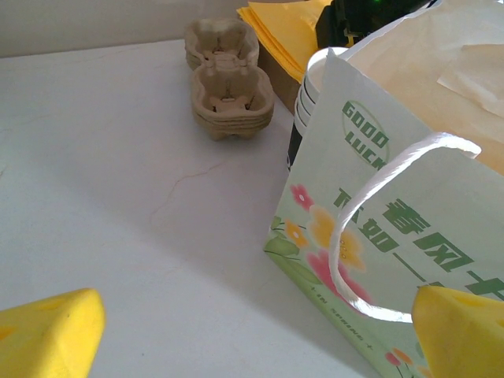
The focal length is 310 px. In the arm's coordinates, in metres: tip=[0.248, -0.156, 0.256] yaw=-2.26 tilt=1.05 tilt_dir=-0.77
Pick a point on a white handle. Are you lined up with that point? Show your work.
White handle: at (442, 139)
Where the gripper would land if lowered straight down: (222, 366)
Gap right in the picture ≈ 0.052 m
Gap up in the picture ≈ 0.040 m
Picture right, in the arm's axes = (cos(yaw), sin(yaw)) = (cos(-2.26), sin(-2.26)) = (-0.636, -0.772)
Picture up, in the arm's axes = (-sin(yaw), cos(yaw)) = (0.772, -0.636)
Move = gap right × picture right + gap up × picture up = 0.052 × (-0.636, -0.772) + 0.040 × (0.772, -0.636) = (-0.002, -0.066) m
New position = tip + move = (0.248, -0.156) + (-0.002, -0.066) = (0.246, -0.222) m
Length of the move = √((-0.002)² + (-0.066)²) = 0.066 m
Lined up (within 0.02 m)? 0.066 ≥ 0.02, so no
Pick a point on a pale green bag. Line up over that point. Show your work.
Pale green bag: at (431, 227)
Where the gripper would land if lowered straight down: (222, 366)
Gap right in the picture ≈ 0.086 m
Gap up in the picture ≈ 0.042 m
Picture right, in the arm's axes = (cos(yaw), sin(yaw)) = (cos(-2.26), sin(-2.26)) = (-0.636, -0.772)
Picture up, in the arm's axes = (-sin(yaw), cos(yaw)) = (0.772, -0.636)
Move = gap right × picture right + gap up × picture up = 0.086 × (-0.636, -0.772) + 0.042 × (0.772, -0.636) = (-0.022, -0.093) m
New position = tip + move = (0.248, -0.156) + (-0.022, -0.093) = (0.226, -0.249) m
Length of the move = √((-0.022)² + (-0.093)²) = 0.096 m
Lined up already (within 0.02 m)? 0.096 ≥ 0.02, so no
